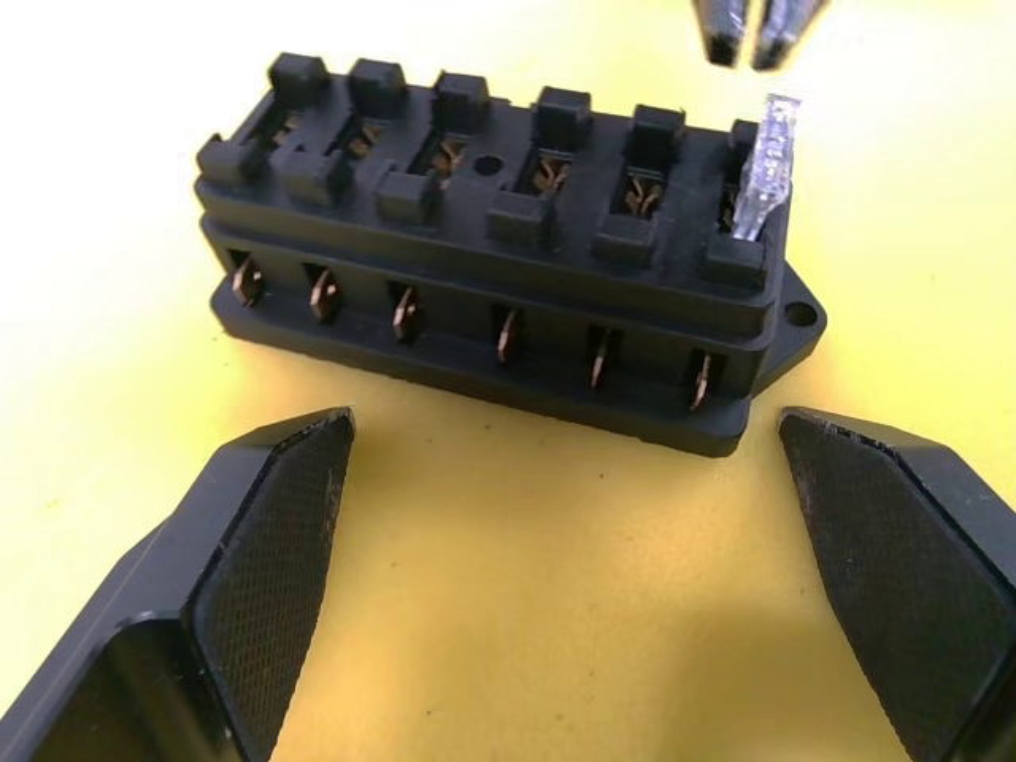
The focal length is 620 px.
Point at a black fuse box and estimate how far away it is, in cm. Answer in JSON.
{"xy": [542, 261], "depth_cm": 8.4}
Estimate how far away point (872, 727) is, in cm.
8.2
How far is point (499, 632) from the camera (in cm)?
8.9
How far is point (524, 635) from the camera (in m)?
0.089
